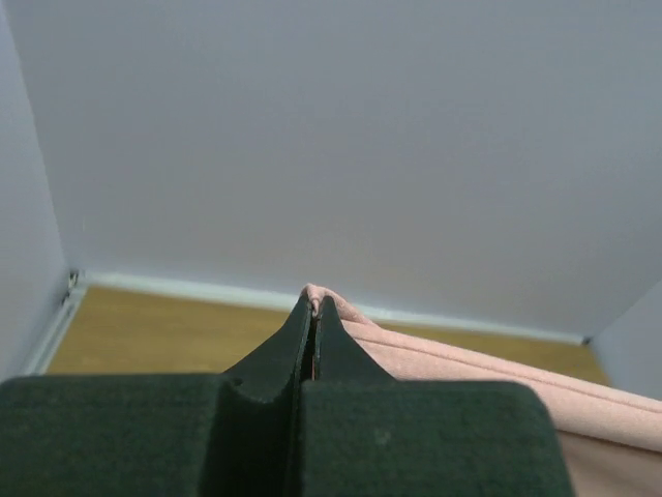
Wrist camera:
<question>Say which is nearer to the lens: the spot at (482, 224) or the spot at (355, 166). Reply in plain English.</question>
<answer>That would be the spot at (355, 166).</answer>
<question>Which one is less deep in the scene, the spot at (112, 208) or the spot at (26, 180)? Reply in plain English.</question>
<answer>The spot at (26, 180) is closer.</answer>
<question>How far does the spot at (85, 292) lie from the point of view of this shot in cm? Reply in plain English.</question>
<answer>The camera is 72.1 cm from the spot at (85, 292).</answer>
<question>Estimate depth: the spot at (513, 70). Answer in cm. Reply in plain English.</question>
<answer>55.2 cm, roughly.</answer>
